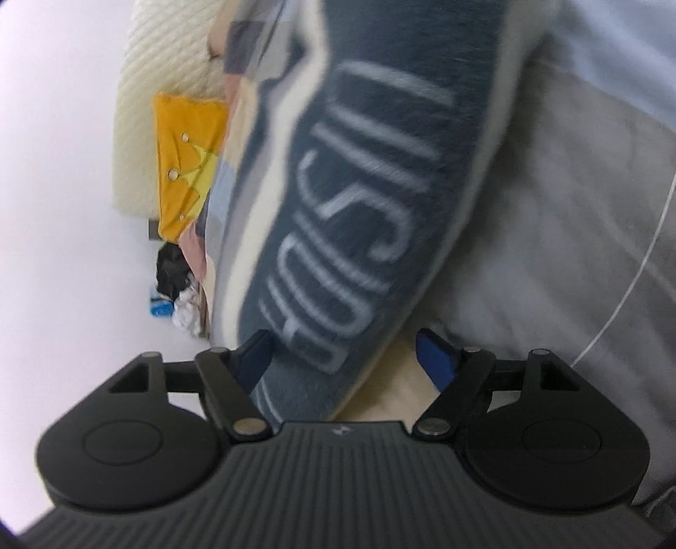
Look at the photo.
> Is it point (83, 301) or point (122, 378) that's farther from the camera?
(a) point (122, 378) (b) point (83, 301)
(b)
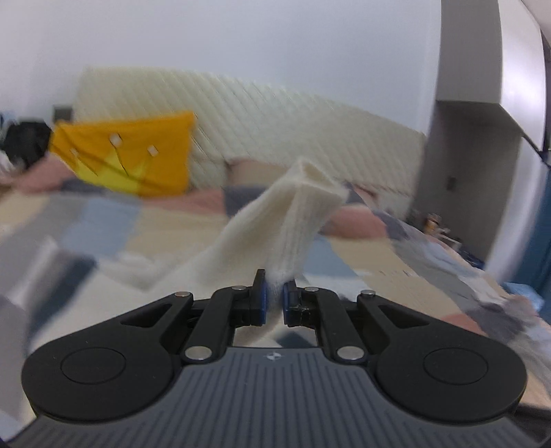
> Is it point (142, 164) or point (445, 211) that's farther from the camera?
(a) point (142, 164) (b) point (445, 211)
(b)
